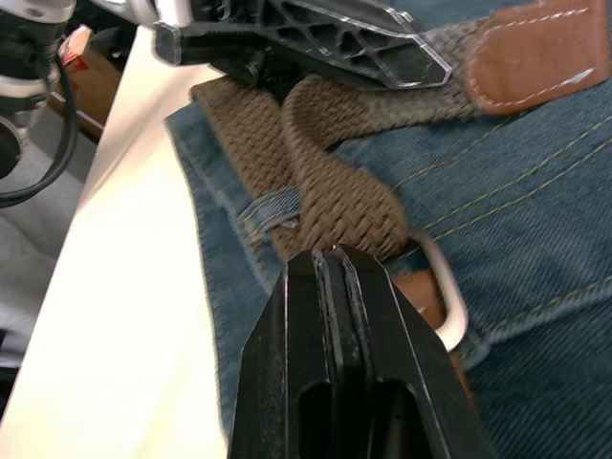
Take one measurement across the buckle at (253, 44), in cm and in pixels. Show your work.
True span ≈ 9.3 cm
Endpoints: (155, 44), (427, 44)
Apparent span = 427 - 155 = 272 px
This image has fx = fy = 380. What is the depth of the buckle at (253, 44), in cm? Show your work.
Depth = focal length · true span / apparent span = 380 · 9.3 / 272 = 13.0 cm
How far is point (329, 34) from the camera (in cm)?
13.2
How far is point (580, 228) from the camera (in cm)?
8.9
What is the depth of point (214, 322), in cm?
14.0
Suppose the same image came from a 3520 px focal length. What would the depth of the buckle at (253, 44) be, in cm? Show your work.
Depth = focal length · true span / apparent span = 3520 · 9.3 / 272 = 120.4 cm
